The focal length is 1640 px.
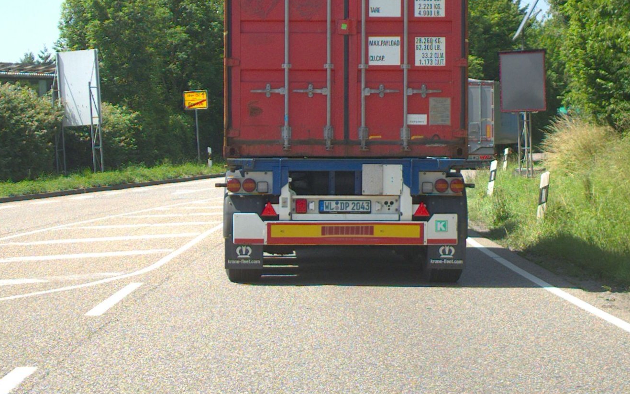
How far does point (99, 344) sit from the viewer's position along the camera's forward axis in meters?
11.9

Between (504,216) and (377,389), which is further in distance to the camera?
(504,216)

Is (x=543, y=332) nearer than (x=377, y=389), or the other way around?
(x=377, y=389)

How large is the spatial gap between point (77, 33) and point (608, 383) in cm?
5447

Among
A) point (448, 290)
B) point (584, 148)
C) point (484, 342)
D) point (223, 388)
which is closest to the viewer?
point (223, 388)

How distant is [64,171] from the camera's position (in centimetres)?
4851

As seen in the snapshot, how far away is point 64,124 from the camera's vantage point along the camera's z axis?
49.1 meters

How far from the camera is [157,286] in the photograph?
16.6 m

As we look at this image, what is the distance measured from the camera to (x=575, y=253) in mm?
20368

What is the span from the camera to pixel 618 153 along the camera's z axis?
119 ft

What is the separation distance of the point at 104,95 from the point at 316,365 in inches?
1607

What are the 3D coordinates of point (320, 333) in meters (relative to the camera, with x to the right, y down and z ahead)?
(0.04, 1.05, 12.70)

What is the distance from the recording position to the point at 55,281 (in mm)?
16987

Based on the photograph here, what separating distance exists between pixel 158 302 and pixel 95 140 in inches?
1535

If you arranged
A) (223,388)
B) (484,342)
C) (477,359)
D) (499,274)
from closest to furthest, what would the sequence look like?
(223,388) < (477,359) < (484,342) < (499,274)

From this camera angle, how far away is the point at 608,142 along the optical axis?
1434 inches

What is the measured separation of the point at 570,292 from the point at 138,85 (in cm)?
4672

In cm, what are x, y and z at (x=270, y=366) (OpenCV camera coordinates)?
(-29, 111, 1082)

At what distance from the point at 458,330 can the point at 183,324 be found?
219cm

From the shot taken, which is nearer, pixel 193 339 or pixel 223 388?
pixel 223 388

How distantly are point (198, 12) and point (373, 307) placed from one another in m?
55.6

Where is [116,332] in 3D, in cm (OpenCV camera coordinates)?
(-154, 104, 1266)

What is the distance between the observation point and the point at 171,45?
7041cm
